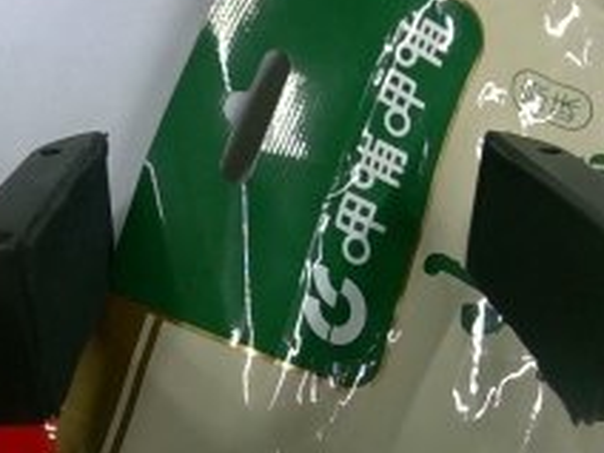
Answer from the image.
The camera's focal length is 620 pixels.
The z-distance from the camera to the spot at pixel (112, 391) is 9.4 cm.
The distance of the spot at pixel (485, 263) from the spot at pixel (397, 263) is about 1.5 cm.
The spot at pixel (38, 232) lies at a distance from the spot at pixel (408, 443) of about 6.7 cm.
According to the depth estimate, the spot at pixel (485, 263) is 9.9 cm from the camera.
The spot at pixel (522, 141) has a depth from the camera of 9.6 cm.
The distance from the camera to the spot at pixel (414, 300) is 10.8 cm.
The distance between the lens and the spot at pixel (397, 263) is 10.7 cm.
